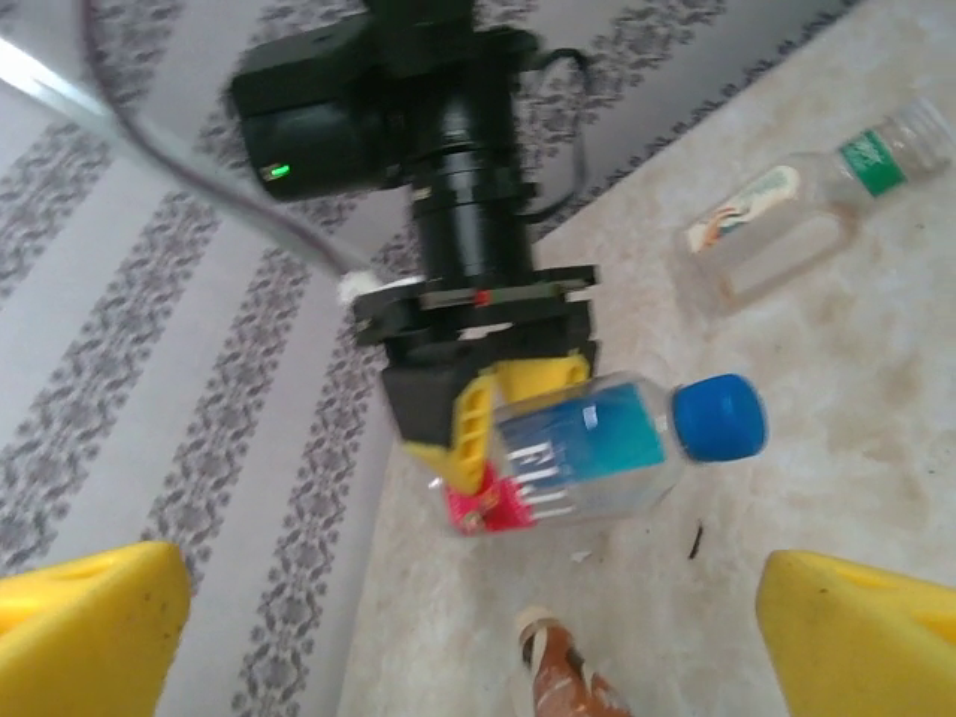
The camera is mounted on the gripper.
Q1. Would pushing the green cap near (x=871, y=163) away from the orange-brown bottle near (x=556, y=680) send it rightward in this image?
A1. Yes.

Q2. Compared with the green cap near (x=871, y=163), does the orange-brown bottle near (x=556, y=680) have more room between it and the photo's bottom edge?
A2. No.

Q3. A puck slides from the green cap near (x=871, y=163) horizontally toward the right border of the image. Will it go over the image's central vertical line?
A3. No.

Q4. Would the orange-brown bottle near (x=556, y=680) have a smaller row number than the green cap near (x=871, y=163) in an image array where row 0 is the top?
A4. No.

